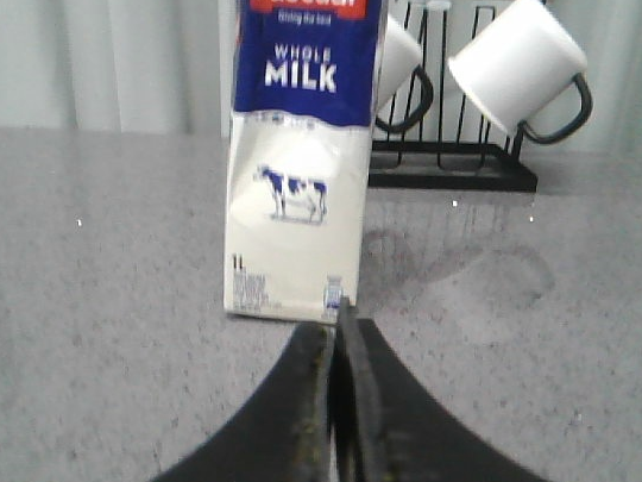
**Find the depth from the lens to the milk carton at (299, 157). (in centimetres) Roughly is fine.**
Looks like 29 centimetres.

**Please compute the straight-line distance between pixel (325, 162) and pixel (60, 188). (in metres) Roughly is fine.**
About 0.33 metres apart.

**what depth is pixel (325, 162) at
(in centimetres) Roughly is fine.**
It's roughly 29 centimetres from the lens.

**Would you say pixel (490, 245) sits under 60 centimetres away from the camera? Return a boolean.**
true

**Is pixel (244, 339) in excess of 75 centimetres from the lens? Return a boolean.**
false

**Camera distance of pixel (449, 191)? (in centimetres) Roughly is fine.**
Approximately 56 centimetres.

